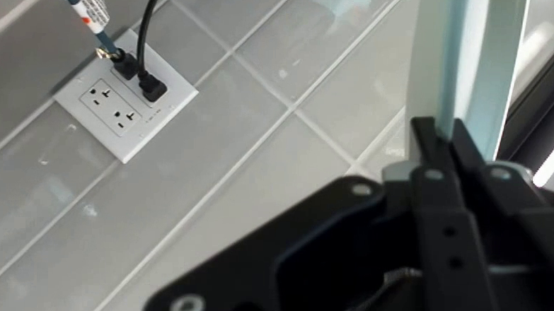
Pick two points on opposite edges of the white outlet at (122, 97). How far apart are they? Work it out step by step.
Physical size ~ 11.6 cm
Edge pixels: (90, 131), (161, 58)
Apparent size = sqrt((161 - 90)**2 + (131 - 58)**2) = 102 px
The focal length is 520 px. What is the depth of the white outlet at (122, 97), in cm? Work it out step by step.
Distance = focal length * physical size / apparent size = 520 * 11.6 / 102 = 59.1 cm
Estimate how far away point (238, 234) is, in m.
0.598
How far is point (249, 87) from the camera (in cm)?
63.5
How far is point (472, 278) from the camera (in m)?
0.084
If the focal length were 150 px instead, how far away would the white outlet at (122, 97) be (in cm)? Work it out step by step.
Distance = focal length * physical size / apparent size = 150 * 11.6 / 102 = 17.1 cm
